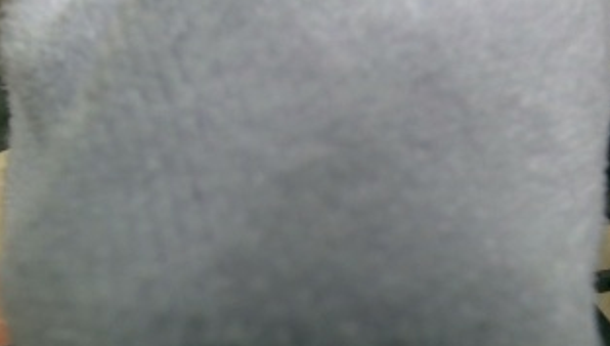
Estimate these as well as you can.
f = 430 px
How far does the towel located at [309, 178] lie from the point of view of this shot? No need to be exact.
0.05 meters
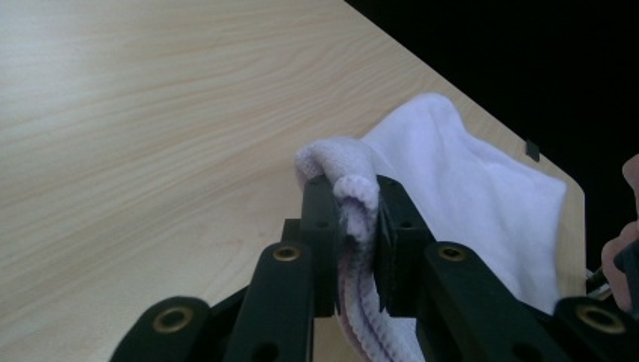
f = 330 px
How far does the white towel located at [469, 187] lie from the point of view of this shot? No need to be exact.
0.30 meters
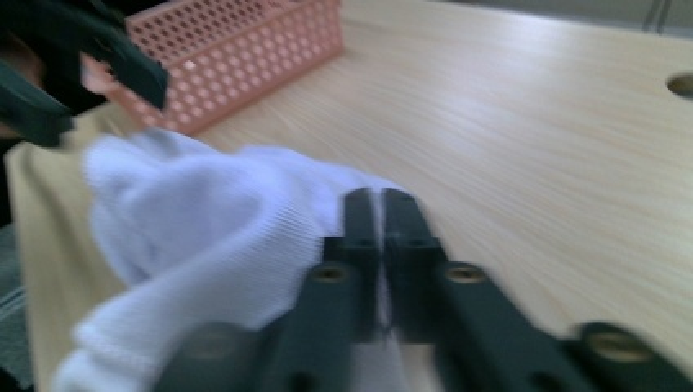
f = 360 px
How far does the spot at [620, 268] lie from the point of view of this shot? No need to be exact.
0.21 meters
